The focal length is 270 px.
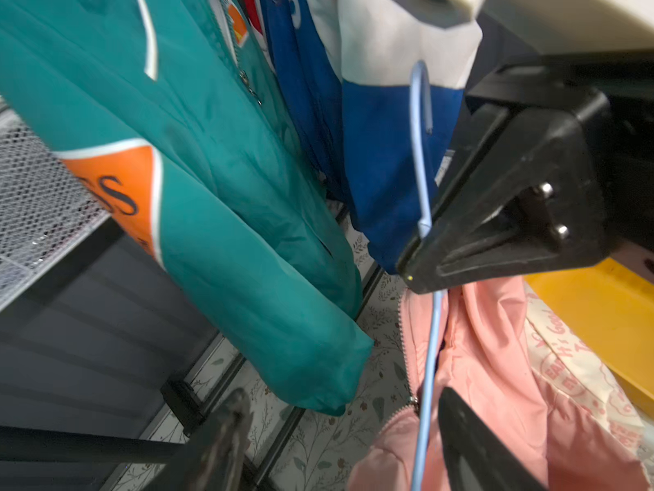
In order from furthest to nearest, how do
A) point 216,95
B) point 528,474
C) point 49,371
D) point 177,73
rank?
point 49,371 → point 216,95 → point 177,73 → point 528,474

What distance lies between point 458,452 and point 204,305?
0.156 meters

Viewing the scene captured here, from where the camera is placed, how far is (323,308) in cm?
21.2

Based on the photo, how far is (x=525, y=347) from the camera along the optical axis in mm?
207

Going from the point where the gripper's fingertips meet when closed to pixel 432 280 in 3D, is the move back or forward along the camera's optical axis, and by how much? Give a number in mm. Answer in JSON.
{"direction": "forward", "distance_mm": 31}

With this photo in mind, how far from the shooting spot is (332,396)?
0.882ft

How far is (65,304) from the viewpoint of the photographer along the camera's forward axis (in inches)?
16.65

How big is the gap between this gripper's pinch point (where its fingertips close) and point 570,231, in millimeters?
105

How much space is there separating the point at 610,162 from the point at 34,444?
43.1 cm

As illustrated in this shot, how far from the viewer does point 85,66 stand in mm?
135

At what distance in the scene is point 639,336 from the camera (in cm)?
35.8

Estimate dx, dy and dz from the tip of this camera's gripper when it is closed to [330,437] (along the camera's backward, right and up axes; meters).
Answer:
(-0.334, 0.002, -0.230)

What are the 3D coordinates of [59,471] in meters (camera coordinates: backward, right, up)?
(-0.478, -0.443, -0.351)

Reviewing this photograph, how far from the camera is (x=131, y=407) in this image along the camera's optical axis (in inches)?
21.37

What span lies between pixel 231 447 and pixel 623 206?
6.00 inches

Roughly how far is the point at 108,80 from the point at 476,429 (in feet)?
0.672

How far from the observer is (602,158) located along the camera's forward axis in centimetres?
8.6

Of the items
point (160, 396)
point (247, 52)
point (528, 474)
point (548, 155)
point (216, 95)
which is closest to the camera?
point (528, 474)

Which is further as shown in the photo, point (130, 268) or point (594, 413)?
point (130, 268)

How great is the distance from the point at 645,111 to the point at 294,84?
358 mm

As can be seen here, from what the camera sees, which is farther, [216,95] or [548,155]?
[216,95]

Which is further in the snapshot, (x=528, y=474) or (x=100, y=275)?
(x=100, y=275)

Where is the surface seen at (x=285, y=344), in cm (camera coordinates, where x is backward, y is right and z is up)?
(-20.4, -3.0, -6.8)

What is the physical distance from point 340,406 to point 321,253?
153 millimetres

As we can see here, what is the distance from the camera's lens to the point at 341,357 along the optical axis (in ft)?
0.763

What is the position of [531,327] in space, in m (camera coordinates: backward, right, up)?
(-0.237, 0.184, -0.069)

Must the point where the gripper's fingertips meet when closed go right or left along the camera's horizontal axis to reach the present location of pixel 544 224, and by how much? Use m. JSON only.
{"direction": "right", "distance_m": 0.081}
